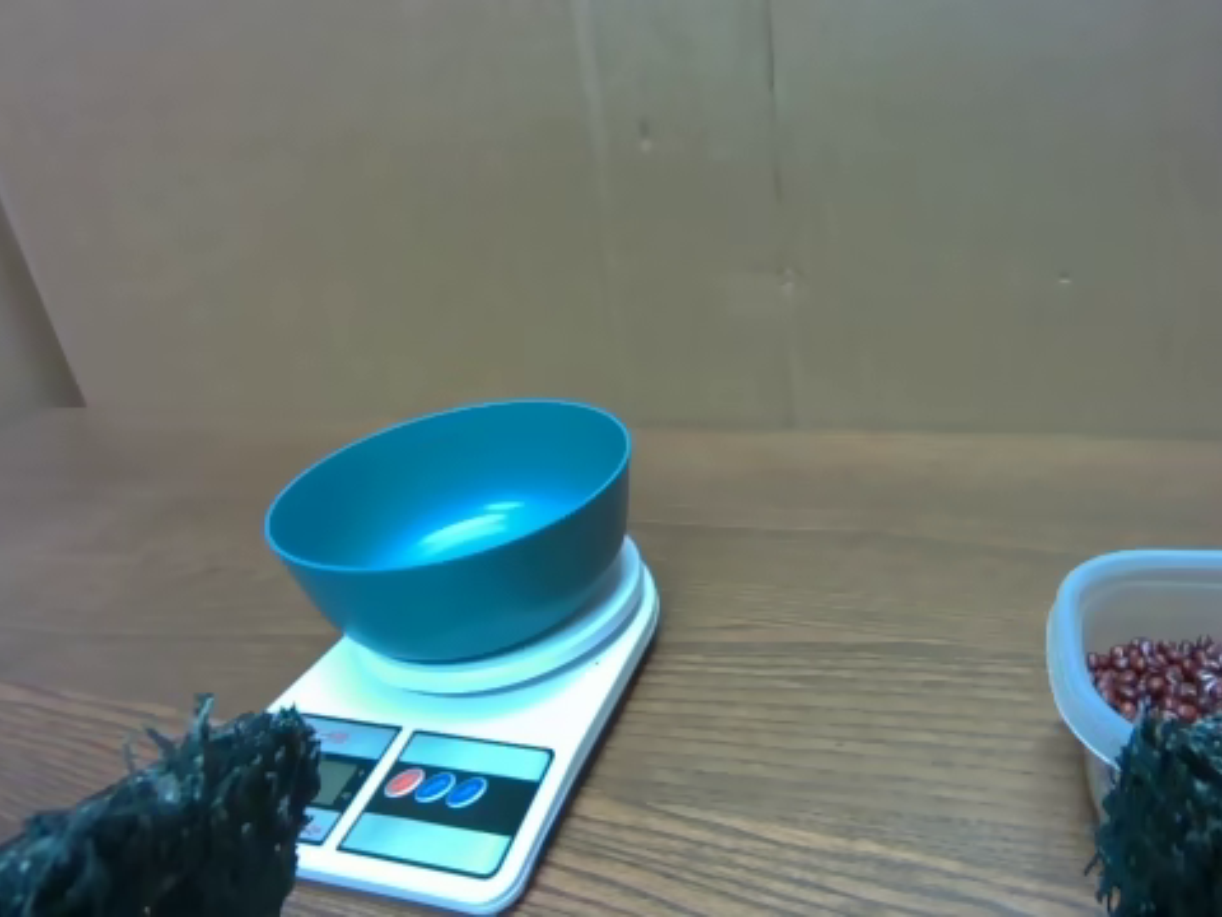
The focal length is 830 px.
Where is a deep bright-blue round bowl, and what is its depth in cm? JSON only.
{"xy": [449, 531], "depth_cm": 45.4}
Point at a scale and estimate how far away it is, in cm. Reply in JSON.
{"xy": [459, 742], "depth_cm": 34.0}
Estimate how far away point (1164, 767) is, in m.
0.086
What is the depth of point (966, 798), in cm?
31.4
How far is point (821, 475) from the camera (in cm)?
57.5
